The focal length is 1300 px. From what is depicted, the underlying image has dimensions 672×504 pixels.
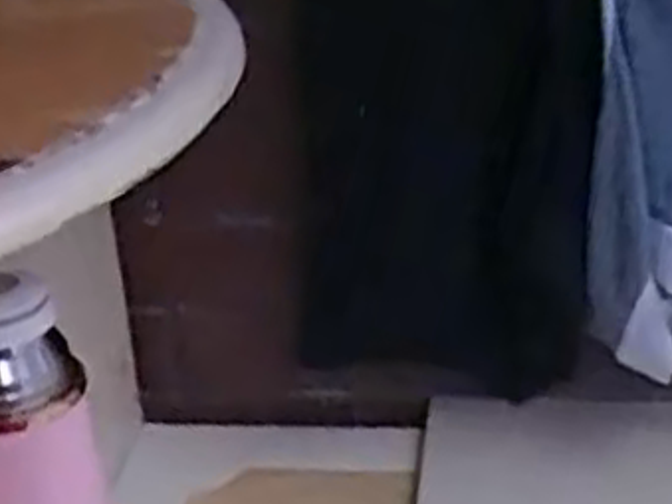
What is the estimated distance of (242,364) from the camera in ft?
2.866

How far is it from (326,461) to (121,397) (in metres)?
0.140

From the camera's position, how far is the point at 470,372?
2.739 feet

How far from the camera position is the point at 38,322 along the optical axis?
1.715 ft

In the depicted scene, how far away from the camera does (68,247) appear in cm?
76.3

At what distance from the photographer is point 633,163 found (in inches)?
26.52

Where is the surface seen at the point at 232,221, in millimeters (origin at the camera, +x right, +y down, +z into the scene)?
(-67, -20, 842)

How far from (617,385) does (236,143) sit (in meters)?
0.282

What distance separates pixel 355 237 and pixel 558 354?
0.144 metres

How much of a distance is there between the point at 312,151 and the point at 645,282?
0.692ft

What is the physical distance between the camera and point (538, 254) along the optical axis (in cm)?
76.8

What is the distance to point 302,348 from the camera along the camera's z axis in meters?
0.860

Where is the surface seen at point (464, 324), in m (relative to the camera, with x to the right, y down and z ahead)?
(0.081, 0.045, 0.822)

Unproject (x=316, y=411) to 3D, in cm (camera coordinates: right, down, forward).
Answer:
(-1.4, 10.6, 87.2)

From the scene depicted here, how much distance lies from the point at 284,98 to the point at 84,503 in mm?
300

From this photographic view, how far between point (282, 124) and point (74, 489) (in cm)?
30.0

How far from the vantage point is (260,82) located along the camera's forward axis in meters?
0.776

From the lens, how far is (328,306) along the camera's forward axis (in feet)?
2.768
